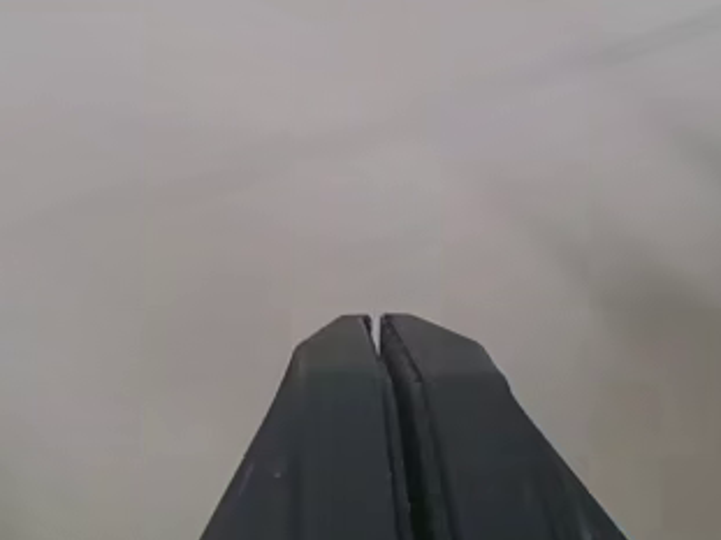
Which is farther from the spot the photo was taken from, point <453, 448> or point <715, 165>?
point <715, 165>
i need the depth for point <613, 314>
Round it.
21cm
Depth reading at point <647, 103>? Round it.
30cm
